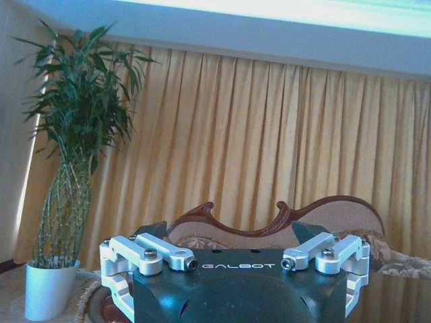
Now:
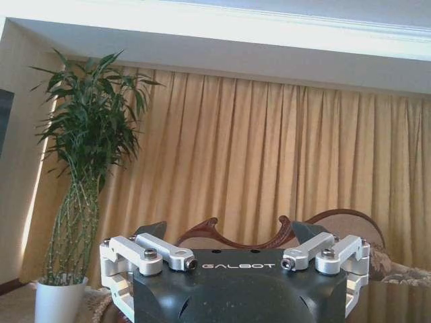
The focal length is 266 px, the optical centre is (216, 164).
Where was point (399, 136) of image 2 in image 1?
[405, 121]
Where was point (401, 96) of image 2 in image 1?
[409, 79]
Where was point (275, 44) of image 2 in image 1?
[278, 18]
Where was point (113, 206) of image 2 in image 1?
[107, 188]
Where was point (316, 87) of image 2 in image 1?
[320, 68]
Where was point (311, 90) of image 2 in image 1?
[314, 71]
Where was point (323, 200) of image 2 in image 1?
[323, 185]
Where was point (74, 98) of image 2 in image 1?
[63, 74]
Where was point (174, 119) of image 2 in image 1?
[170, 99]
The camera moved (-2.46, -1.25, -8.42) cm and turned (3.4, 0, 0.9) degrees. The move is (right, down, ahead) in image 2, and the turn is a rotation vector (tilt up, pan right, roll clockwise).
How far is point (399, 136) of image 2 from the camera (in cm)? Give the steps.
Same point in image 1: (405, 121)
Lens distortion: small
Without the rotation = (405, 121) rotated by (-3.4, 0, -0.9) degrees = (403, 134)
Disparity in x = 403 - 399 = 4 px, too small to triangulate
Estimated depth ≈ 270.5 cm
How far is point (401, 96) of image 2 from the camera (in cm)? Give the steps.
Same point in image 1: (409, 79)
Lens distortion: small
Without the rotation = (409, 79) rotated by (-3.4, 0, -0.9) degrees = (404, 93)
Disparity in x = 404 - 401 = 3 px, too small to triangulate
Estimated depth ≈ 276.8 cm
